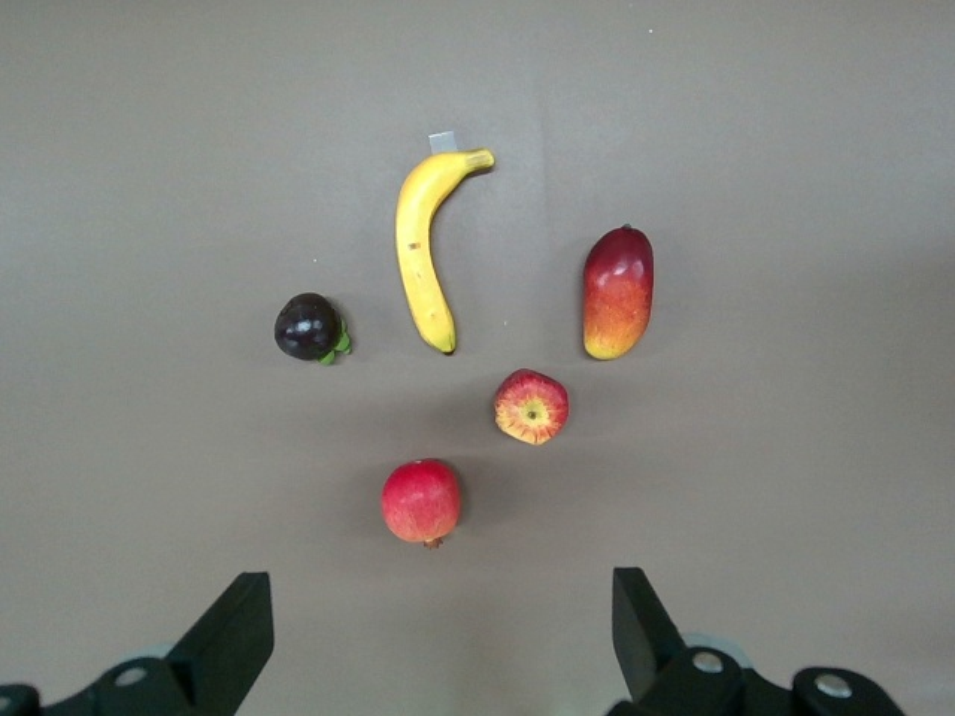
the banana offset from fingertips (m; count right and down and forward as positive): (-0.034, -0.195, +0.369)
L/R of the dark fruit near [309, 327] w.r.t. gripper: left
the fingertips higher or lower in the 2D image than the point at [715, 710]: higher
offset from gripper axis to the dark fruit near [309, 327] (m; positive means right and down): (-0.146, -0.064)
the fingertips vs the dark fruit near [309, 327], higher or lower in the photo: lower
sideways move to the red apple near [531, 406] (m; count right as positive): +0.055
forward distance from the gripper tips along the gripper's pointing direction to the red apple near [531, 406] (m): 0.360
